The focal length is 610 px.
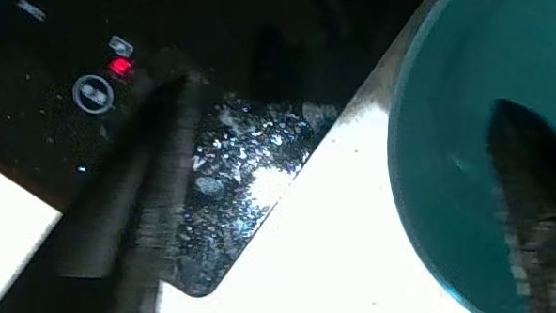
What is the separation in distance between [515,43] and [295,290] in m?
0.105

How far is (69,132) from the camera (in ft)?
0.646

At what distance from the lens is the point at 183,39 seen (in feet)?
0.606

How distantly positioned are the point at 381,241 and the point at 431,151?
0.037 m

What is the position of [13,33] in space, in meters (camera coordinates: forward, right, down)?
(0.187, -0.081, -0.038)

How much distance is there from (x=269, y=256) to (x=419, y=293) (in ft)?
0.169

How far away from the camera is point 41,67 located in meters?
0.190

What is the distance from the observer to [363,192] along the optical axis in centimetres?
19.7

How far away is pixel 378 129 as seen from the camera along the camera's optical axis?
193 millimetres

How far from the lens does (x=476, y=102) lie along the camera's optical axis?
18.2 cm

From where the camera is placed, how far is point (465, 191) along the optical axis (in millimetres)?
185

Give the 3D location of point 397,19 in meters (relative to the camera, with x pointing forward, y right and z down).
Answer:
(0.179, 0.035, -0.040)

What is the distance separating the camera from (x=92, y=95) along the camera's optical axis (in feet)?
0.630

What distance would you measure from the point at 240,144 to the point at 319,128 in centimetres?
2.5

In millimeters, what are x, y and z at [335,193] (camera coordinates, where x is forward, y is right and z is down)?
(199, 19, 12)

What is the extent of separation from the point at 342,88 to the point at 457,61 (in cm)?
3.5

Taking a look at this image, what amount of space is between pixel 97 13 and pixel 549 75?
0.137m

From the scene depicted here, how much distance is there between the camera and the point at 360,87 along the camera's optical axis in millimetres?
189
